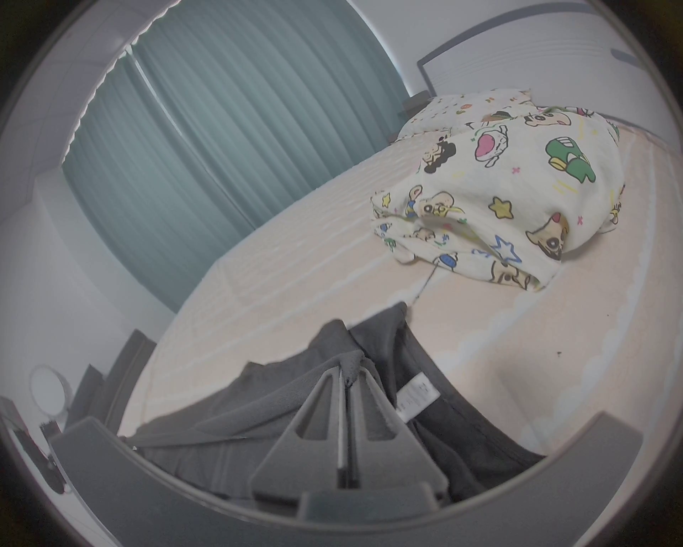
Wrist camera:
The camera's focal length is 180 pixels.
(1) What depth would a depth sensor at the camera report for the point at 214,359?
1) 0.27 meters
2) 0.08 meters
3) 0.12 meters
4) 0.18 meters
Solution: 1
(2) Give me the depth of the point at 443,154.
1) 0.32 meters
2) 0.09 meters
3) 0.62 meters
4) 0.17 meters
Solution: 4
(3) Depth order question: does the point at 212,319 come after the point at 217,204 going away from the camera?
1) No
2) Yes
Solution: 1
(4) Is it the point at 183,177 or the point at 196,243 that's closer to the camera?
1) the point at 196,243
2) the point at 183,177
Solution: 2
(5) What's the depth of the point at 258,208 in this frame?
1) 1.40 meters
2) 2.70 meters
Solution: 1
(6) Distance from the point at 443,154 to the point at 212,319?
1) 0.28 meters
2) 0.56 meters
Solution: 2
